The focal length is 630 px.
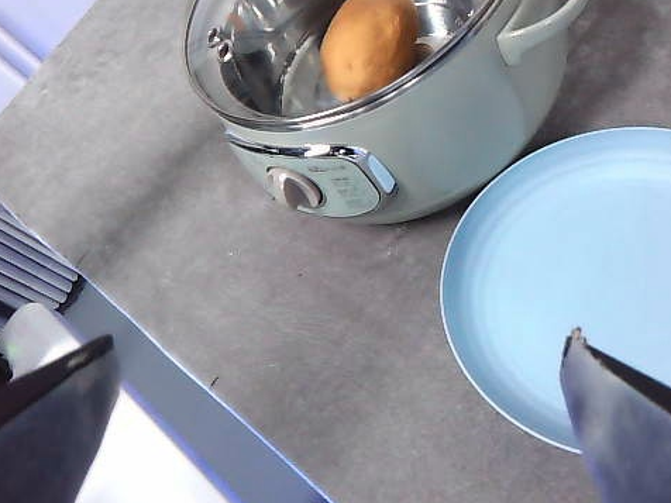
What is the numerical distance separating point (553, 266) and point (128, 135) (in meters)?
0.46

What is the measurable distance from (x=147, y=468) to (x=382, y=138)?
30.4 centimetres

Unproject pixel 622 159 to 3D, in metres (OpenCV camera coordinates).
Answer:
(0.179, -0.057, 0.395)

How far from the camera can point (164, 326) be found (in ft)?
1.72

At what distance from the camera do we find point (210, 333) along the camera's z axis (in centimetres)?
50.0

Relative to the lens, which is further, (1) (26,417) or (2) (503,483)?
(2) (503,483)

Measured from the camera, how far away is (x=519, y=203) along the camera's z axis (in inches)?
16.37

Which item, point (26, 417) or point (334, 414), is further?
point (334, 414)

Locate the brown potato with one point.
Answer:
(371, 38)

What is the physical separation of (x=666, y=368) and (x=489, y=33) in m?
0.20

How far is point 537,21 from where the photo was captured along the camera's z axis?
0.36 meters

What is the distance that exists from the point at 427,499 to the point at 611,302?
0.510 feet

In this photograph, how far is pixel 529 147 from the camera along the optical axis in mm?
445

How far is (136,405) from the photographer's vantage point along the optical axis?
0.51m

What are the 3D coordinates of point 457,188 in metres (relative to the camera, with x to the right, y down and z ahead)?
(0.079, -0.041, 0.408)

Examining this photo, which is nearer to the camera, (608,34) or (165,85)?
(608,34)

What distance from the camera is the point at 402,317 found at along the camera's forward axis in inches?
16.93

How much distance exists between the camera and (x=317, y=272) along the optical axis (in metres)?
0.48
